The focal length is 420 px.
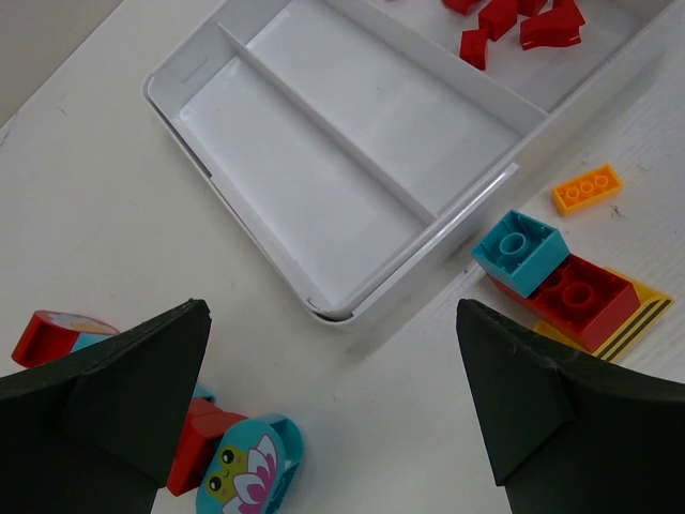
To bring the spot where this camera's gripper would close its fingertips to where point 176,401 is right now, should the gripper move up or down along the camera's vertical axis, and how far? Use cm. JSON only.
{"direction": "down", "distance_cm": 2.5}

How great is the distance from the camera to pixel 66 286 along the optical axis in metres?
0.359

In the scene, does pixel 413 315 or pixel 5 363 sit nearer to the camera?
pixel 413 315

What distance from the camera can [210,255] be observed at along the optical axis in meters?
0.316

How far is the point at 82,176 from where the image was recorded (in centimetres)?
39.2

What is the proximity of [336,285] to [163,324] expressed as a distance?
15.5 centimetres

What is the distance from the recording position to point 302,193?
0.296 meters

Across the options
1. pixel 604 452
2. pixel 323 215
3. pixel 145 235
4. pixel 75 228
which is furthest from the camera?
pixel 75 228

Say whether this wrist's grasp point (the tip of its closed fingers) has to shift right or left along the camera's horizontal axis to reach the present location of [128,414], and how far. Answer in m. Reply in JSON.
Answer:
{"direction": "left", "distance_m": 0.045}

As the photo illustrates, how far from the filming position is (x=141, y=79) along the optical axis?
1.321ft

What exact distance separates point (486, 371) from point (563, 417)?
0.140 ft

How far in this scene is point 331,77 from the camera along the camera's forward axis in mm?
318

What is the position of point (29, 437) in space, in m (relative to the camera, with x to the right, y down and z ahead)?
(-0.052, 0.029, 0.068)

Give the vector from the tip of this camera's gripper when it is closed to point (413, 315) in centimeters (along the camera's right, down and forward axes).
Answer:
(4.7, 1.5, 10.2)

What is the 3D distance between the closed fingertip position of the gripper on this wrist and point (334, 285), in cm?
11.7

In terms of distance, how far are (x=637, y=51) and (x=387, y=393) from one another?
9.04 inches

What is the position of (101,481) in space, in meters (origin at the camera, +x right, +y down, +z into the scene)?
(-0.052, 0.046, 0.087)

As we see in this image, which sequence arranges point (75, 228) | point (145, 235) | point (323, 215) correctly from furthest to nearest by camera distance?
1. point (75, 228)
2. point (145, 235)
3. point (323, 215)

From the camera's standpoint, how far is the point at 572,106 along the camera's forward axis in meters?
0.214

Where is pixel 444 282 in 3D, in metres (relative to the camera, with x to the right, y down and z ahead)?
(0.059, 0.011, 0.251)

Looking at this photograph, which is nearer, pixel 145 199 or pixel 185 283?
pixel 185 283

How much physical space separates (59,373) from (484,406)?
108 mm

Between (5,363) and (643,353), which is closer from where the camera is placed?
(643,353)

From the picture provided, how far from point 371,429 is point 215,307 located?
14.0 cm

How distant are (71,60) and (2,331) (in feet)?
0.962

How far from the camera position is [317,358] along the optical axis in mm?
265

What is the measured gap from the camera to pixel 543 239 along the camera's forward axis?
0.198 m
